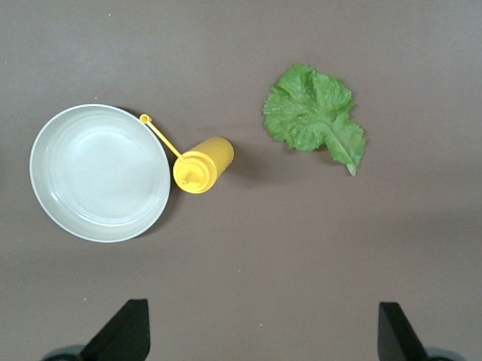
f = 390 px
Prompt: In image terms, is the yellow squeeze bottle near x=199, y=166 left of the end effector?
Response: yes

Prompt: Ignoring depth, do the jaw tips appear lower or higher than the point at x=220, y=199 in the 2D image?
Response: lower

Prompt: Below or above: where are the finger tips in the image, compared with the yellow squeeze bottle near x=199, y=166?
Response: below

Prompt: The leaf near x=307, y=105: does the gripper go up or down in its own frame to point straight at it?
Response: up

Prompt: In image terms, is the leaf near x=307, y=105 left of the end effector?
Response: no

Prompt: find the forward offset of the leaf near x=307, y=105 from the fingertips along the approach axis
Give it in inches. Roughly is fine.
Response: 15

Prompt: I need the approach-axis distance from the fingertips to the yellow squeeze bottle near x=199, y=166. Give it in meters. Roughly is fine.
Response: 0.25

